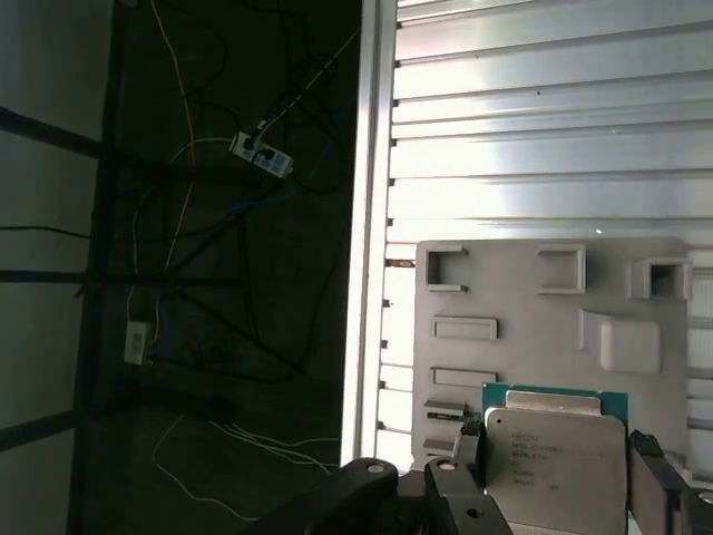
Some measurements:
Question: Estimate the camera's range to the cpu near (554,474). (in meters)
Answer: 0.12

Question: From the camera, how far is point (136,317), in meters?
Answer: 1.55

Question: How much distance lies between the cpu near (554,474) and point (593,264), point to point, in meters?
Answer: 0.29

